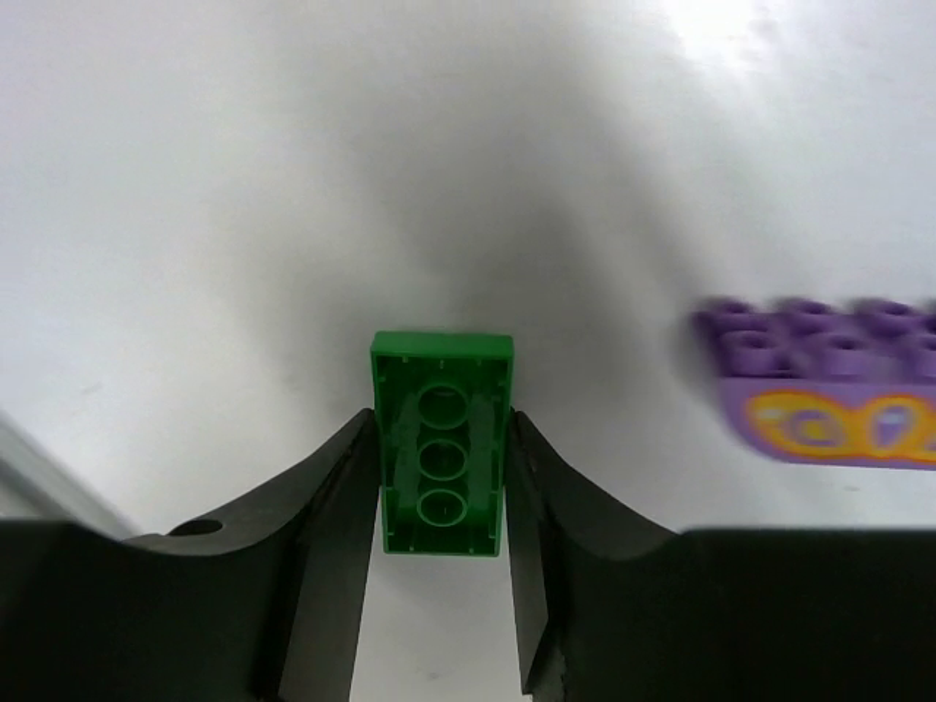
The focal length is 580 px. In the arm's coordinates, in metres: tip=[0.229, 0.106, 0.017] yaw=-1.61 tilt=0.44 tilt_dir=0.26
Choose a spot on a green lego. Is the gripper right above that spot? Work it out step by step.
Green lego: pixel (440, 383)
Where the gripper would land: (444, 423)
Error right in the picture ~ 0.001 m
Error up in the picture ~ 0.019 m
Picture right, in the arm's axes = (cos(yaw), sin(yaw)) = (cos(-1.61), sin(-1.61)) = (-0.039, -0.999)
Picture up, in the arm's axes = (-sin(yaw), cos(yaw)) = (0.999, -0.039)
Move = error right * picture right + error up * picture up = 0.001 * (-0.039, -0.999) + 0.019 * (0.999, -0.039) = (0.019, -0.002) m
New position = tip + move = (0.229, 0.106) + (0.019, -0.002) = (0.248, 0.104) m
Distance to move = sqrt(0.019**2 + (-0.002)**2) = 0.019 m
Lined up (within 0.02 m)? 0.019 < 0.02, so yes
